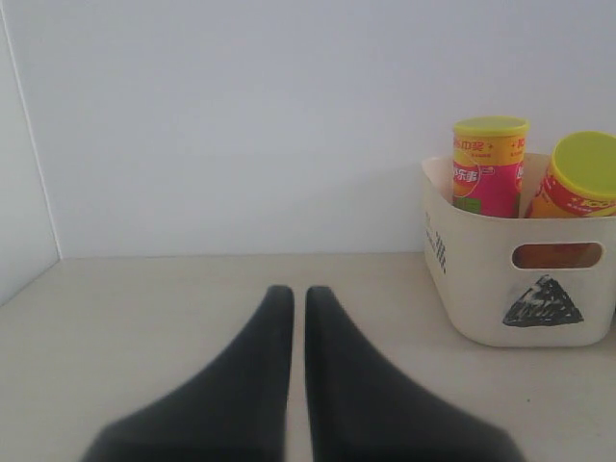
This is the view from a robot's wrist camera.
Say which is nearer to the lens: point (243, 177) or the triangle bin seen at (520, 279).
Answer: That would be the triangle bin seen at (520, 279).
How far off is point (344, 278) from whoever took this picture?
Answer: 23.5 inches, roughly.
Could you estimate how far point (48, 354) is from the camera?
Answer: 18.8 inches, roughly.
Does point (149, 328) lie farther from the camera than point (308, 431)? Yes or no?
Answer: yes
